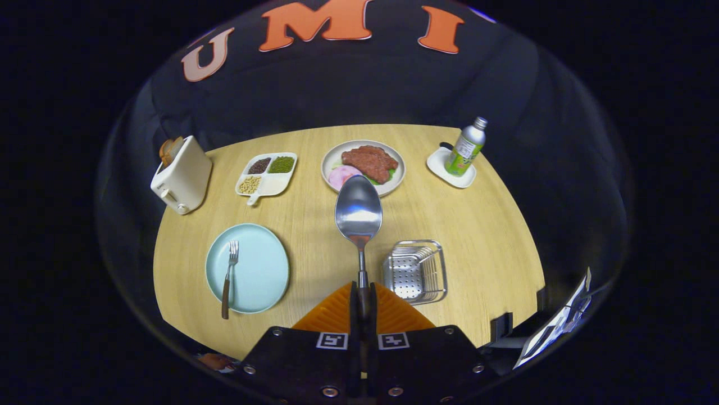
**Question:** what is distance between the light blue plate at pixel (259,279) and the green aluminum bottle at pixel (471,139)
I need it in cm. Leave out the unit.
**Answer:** 56.4

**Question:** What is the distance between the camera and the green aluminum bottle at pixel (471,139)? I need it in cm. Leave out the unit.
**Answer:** 34.0

